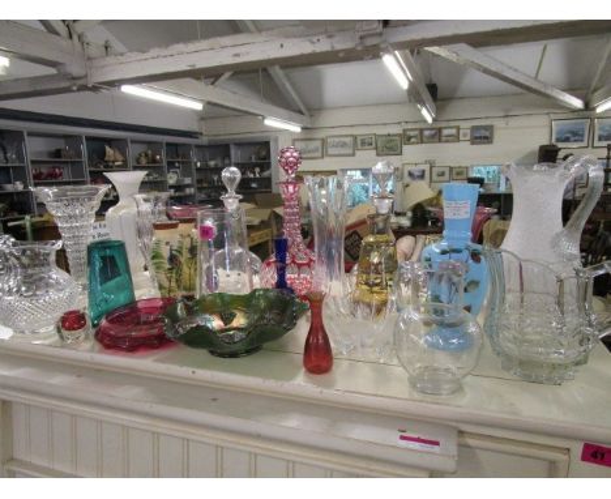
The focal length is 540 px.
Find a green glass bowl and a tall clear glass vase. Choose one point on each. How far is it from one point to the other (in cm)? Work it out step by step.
Green glass bowl: at (233, 320), depth ~ 80.1 cm
Tall clear glass vase: at (330, 254), depth ~ 86.9 cm
Difference across the image ~ 17.9 cm
Depth difference = 86.9 - 80.1 = 6.8 cm
Total distance = sqrt(difference across the image**2 + depth difference**2) = sqrt(17.9**2 + 6.8**2) = 19.1 cm
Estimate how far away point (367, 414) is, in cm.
65.5
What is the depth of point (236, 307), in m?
0.821
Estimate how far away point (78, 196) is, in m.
0.947
